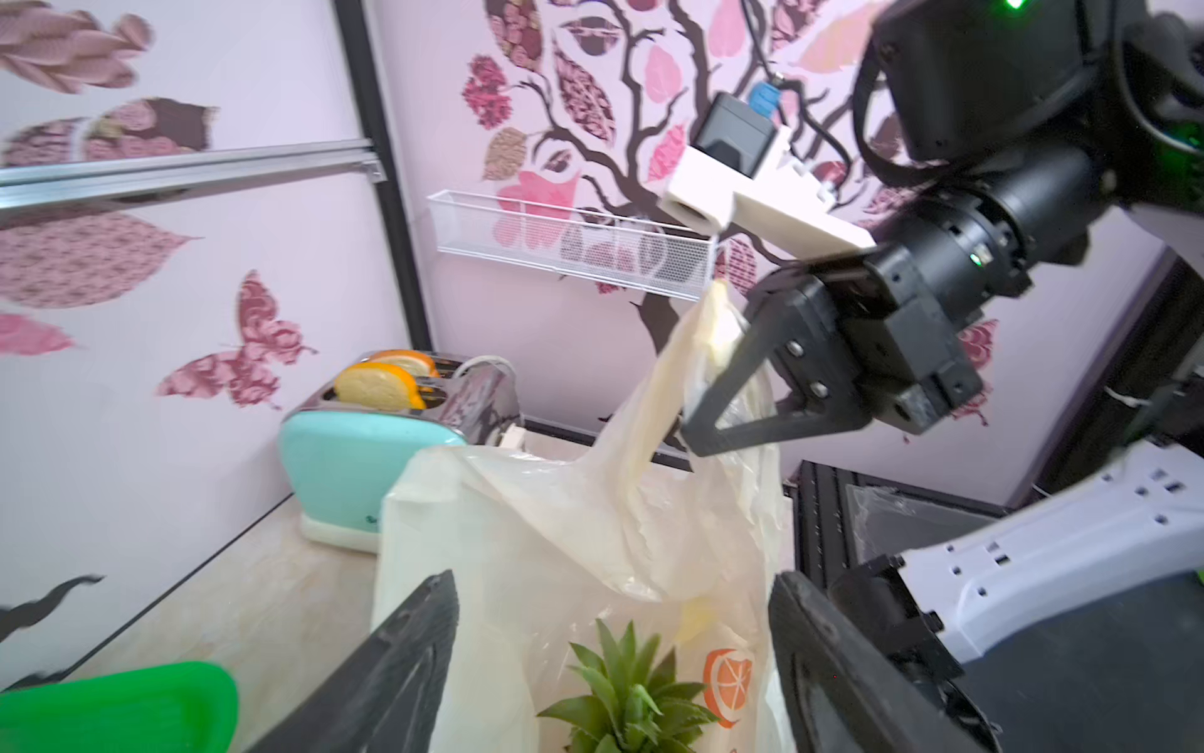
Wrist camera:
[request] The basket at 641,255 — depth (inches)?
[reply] roughly 24.4 in
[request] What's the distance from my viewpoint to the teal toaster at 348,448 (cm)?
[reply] roughly 47.1 cm
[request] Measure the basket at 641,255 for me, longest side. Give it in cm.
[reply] roughly 46.5 cm
